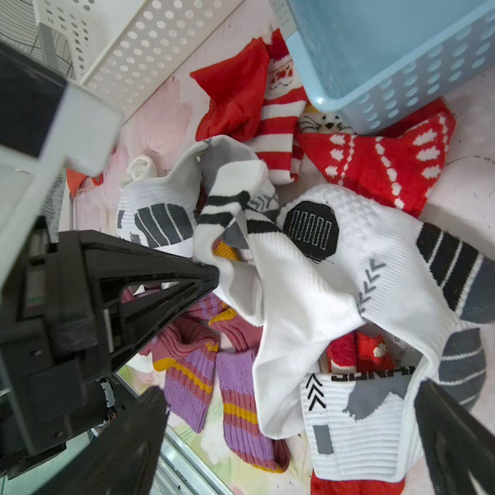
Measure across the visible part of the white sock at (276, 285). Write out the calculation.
Physical span ≈ 16.3 cm
Edge pixels: (231, 163), (309, 370)
Span in pixels = √((309 - 231)² + (370 - 163)²) = 221 px
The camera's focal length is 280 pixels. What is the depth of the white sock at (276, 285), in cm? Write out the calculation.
Depth = focal length × physical span / span in pixels = 280 × 16.3 / 221 = 20.7 cm
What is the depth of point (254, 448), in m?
0.282
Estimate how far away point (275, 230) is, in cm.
22.1
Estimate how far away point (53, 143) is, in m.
0.103
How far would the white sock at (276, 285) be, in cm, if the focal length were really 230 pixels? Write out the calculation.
Depth = focal length × physical span / span in pixels = 230 × 16.3 / 221 = 17.0 cm
